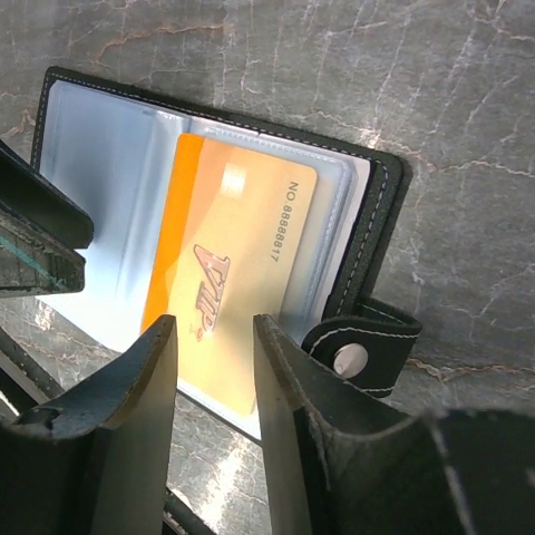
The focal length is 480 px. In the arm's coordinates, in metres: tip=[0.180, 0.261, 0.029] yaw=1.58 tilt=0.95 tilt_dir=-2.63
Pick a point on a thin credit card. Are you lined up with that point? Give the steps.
Thin credit card: at (240, 195)
Spot straight below the gripper: (237, 317)
Gap right in the picture ~ 0.002 m
Gap up in the picture ~ 0.040 m
Picture right, in the arm's axes = (cos(yaw), sin(yaw)) = (cos(1.58), sin(1.58)) = (-0.009, 1.000)
Picture up, in the arm's axes = (-sin(yaw), cos(yaw)) = (-1.000, -0.009)
Move = gap right * picture right + gap up * picture up = 0.002 * (-0.009, 1.000) + 0.040 * (-1.000, -0.009) = (-0.040, 0.002) m
Target = tip + move = (0.180, 0.261) + (-0.040, 0.002) = (0.140, 0.263) m
Distance to move = sqrt((-0.040)**2 + 0.002**2) = 0.040 m
Lined up (within 0.02 m)? 0.040 >= 0.02, so no
